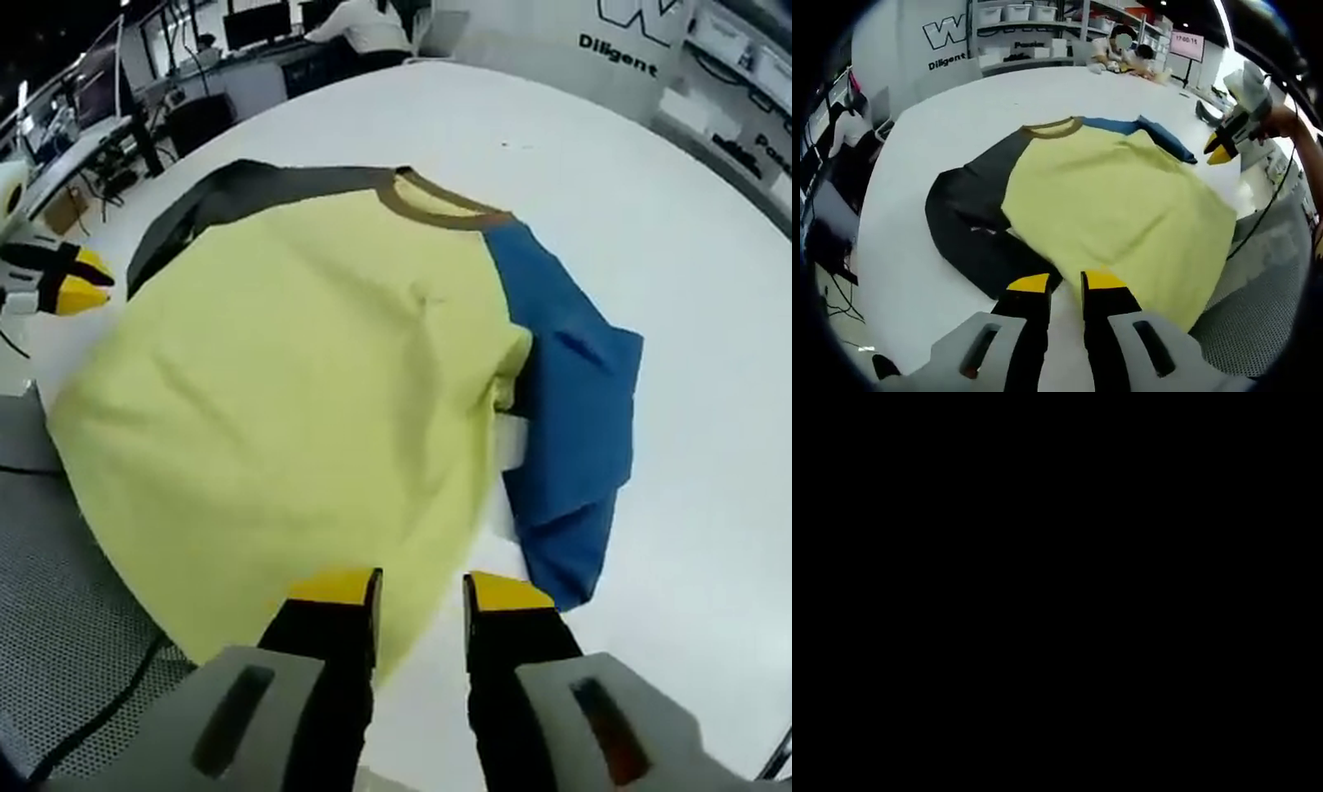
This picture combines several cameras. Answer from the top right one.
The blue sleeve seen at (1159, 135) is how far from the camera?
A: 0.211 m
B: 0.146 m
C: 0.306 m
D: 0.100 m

C

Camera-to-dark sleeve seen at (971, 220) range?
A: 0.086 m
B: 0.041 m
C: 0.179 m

C

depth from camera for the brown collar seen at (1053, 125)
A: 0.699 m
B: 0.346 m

B

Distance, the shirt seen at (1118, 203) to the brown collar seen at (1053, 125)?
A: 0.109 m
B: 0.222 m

B

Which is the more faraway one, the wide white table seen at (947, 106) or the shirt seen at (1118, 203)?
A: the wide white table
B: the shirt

A

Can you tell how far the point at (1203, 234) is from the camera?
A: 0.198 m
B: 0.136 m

A

